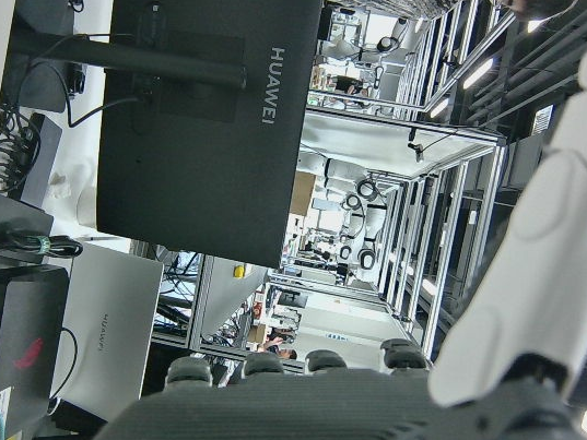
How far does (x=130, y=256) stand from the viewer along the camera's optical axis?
0.926 m

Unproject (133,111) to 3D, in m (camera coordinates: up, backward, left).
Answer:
(0.166, -0.781, 0.245)

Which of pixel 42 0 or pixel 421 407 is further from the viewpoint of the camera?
pixel 42 0

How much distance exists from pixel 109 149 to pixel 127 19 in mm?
197

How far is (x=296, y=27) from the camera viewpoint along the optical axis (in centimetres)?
72.2

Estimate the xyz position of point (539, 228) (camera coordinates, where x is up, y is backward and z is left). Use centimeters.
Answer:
(-0.2, -12.3, -5.9)

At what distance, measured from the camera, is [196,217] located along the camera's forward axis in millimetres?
783

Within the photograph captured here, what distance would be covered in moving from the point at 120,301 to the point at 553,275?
0.908m

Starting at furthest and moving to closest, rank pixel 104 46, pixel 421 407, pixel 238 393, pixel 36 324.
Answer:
pixel 36 324
pixel 104 46
pixel 238 393
pixel 421 407

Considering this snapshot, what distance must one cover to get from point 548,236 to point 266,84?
652 millimetres

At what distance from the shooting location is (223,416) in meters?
0.148

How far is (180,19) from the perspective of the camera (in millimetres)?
749

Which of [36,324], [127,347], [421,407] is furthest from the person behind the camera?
[127,347]

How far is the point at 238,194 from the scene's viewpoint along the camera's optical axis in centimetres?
76.1

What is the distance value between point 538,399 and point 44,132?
832mm

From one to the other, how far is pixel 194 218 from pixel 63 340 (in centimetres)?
39.8

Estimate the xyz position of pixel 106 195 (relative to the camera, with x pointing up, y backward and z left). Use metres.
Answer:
(0.039, -0.817, 0.302)

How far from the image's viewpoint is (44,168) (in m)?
0.800

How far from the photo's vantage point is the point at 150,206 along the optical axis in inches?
31.47

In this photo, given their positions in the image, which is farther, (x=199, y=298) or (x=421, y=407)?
(x=199, y=298)

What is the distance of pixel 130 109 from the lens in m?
0.782

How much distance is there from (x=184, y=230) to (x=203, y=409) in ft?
2.160

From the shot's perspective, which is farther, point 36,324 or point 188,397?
point 36,324
